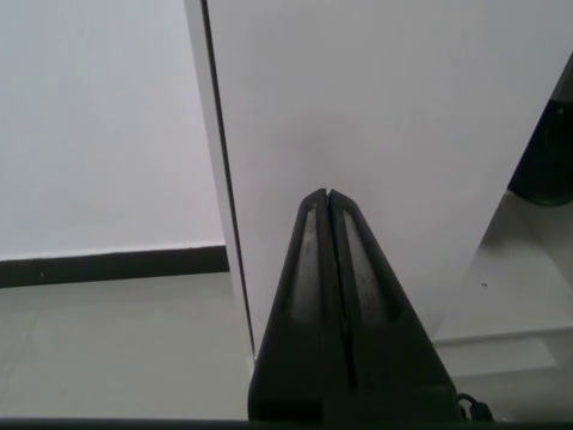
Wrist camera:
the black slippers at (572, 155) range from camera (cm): 49.2
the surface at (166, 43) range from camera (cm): 54.5
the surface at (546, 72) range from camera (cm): 28.4
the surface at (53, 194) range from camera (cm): 70.3
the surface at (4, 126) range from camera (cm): 61.2
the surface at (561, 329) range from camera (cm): 59.1
